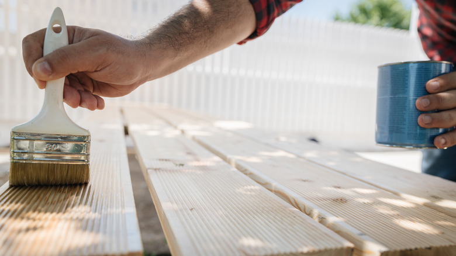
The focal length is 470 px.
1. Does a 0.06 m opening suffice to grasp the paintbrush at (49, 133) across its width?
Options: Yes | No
No
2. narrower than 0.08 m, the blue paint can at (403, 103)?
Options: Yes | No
No
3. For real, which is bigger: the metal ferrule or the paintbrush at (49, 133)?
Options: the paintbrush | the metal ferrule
the paintbrush
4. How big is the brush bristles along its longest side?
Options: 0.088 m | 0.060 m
0.088 m
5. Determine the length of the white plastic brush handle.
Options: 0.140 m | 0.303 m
0.140 m
